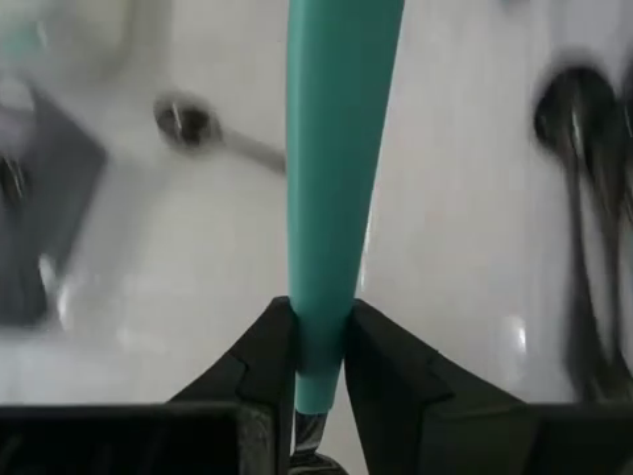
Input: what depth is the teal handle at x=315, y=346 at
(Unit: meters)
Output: 0.098 meters.
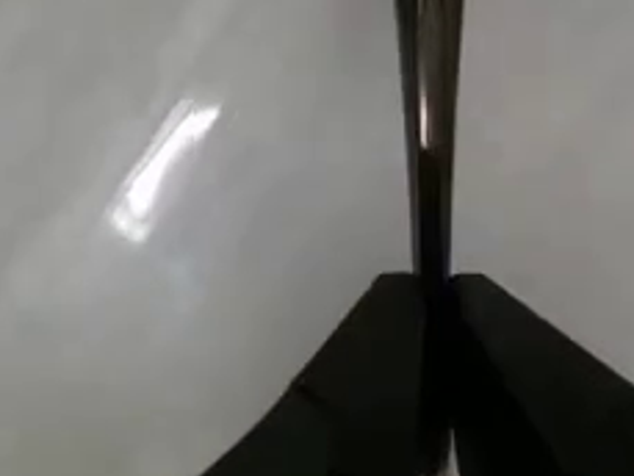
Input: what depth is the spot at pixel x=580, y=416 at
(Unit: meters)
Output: 0.071 meters.
